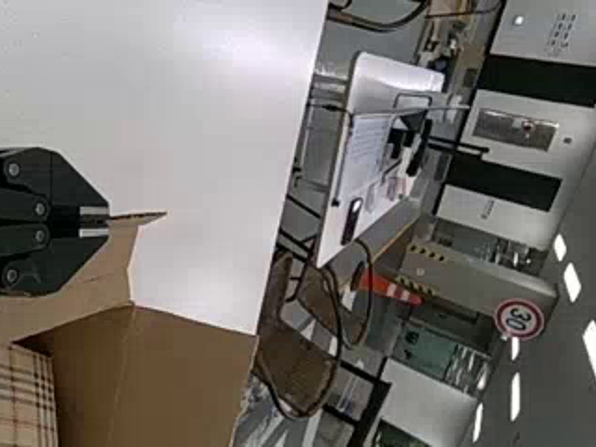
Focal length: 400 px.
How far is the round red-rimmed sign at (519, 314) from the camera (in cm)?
442.1
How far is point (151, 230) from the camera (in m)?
0.378
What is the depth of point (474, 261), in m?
7.603
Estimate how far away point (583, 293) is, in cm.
563.4
